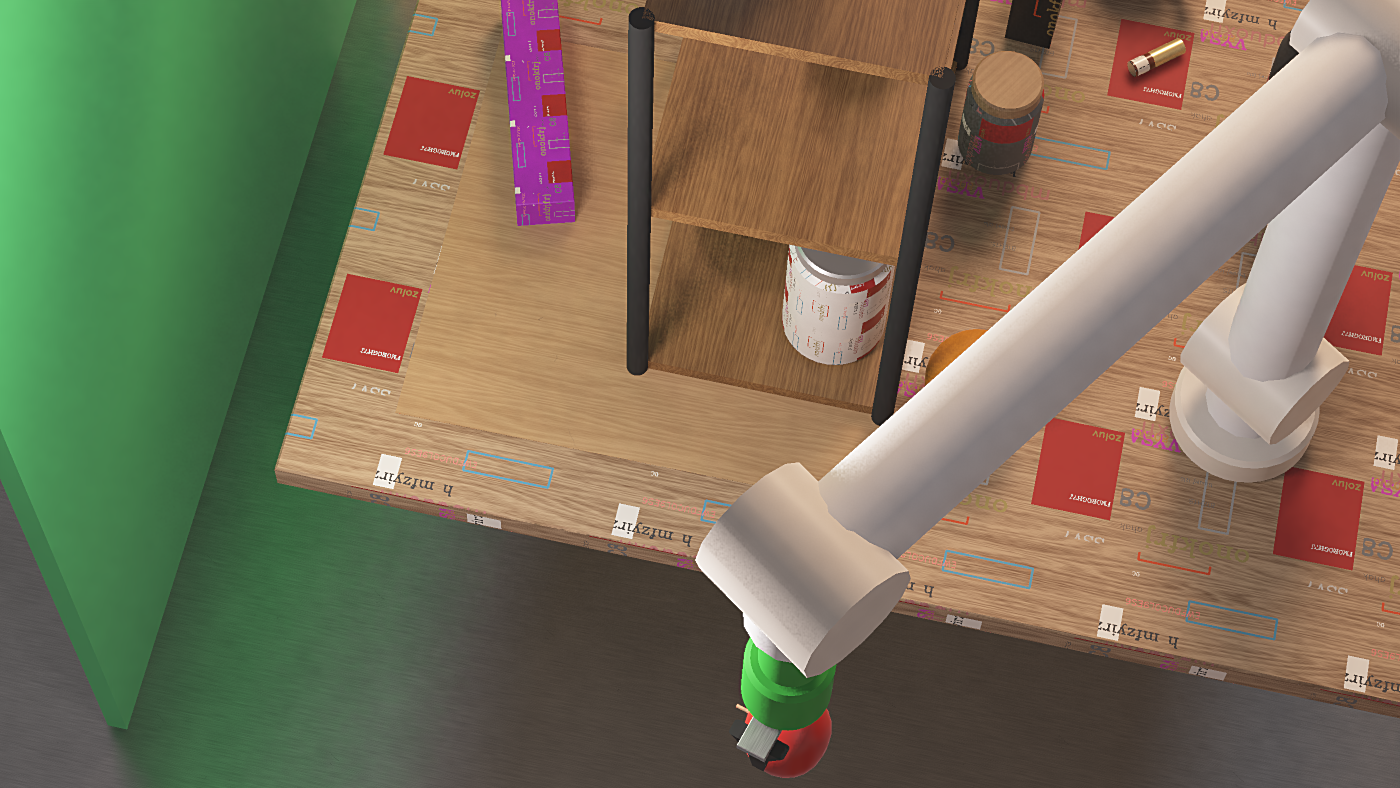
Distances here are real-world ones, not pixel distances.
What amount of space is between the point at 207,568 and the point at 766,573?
4.856 feet

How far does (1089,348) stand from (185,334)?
1.363 metres

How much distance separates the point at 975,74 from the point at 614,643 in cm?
89.5

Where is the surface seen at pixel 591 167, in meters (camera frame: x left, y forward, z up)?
(0.090, 2.585, 0.188)

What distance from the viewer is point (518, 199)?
2.529 metres

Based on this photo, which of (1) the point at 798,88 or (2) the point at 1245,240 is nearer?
(2) the point at 1245,240

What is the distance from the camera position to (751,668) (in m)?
1.995

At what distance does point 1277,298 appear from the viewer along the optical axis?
2.248 meters

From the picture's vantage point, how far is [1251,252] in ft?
8.418

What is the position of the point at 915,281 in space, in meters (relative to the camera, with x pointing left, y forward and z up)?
(-0.157, 2.269, 0.082)

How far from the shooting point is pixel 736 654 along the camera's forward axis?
3174mm

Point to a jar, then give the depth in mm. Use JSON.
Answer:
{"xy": [834, 304], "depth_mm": 2396}

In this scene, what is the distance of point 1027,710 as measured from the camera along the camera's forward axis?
315.5cm

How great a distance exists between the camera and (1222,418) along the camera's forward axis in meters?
2.444

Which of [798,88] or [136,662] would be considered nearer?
[798,88]

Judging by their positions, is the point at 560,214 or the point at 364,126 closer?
the point at 560,214

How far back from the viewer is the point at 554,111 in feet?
8.419

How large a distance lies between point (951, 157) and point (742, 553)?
0.838m
